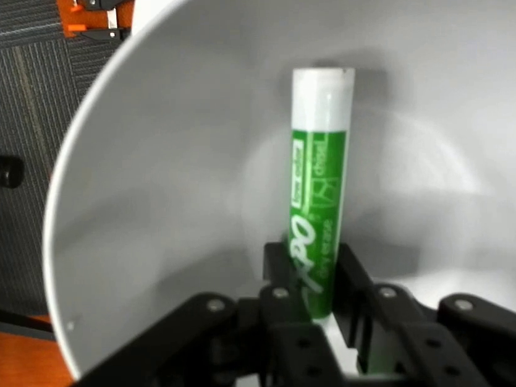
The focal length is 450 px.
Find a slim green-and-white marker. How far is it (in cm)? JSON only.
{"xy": [321, 180], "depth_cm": 14.0}
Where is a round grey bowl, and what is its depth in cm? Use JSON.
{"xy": [171, 161], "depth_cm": 13.6}
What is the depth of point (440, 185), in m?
0.162
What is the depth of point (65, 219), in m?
0.109
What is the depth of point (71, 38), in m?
0.872
